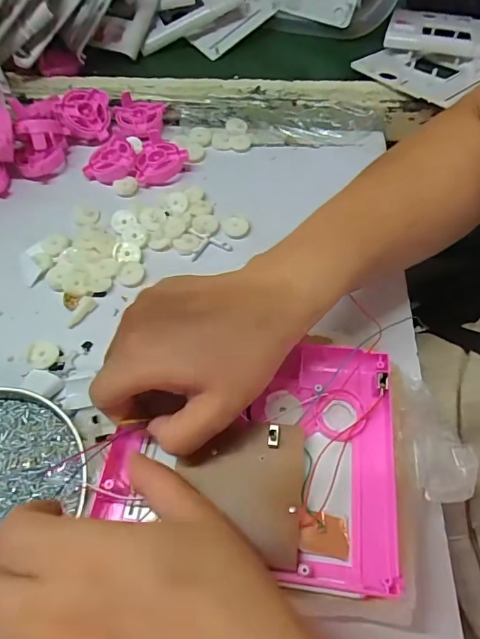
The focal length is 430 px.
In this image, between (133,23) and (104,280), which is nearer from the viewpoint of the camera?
(104,280)

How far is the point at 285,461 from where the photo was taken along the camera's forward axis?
24.8cm

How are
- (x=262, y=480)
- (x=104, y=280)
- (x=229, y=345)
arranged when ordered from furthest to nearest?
(x=104, y=280) → (x=262, y=480) → (x=229, y=345)

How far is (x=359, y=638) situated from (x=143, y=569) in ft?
0.478

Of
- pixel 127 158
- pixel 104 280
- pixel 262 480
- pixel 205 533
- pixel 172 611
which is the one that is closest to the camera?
pixel 172 611

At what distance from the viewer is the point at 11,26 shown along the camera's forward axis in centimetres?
46.5

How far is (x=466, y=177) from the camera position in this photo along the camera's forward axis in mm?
281

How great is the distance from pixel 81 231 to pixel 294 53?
41.4 centimetres

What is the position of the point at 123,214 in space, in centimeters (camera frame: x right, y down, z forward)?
(-10.8, -9.7, 40.2)

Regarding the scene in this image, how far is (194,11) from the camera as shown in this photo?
0.549m

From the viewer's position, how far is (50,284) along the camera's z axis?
0.365 m

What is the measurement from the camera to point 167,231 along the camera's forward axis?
390mm

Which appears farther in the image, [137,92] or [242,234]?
[137,92]

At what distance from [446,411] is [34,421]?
0.308 meters

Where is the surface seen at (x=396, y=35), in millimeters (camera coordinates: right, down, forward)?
(192, -349, 533)

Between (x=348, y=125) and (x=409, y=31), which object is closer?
(x=348, y=125)

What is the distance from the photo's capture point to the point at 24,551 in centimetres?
17.6

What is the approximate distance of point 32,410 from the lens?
289 millimetres

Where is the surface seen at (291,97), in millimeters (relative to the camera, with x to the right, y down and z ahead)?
(57, -249, 486)

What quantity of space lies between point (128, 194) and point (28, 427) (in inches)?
9.53

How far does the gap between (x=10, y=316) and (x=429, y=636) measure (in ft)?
1.179

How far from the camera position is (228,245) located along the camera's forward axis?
385 millimetres

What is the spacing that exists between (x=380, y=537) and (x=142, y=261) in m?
0.276
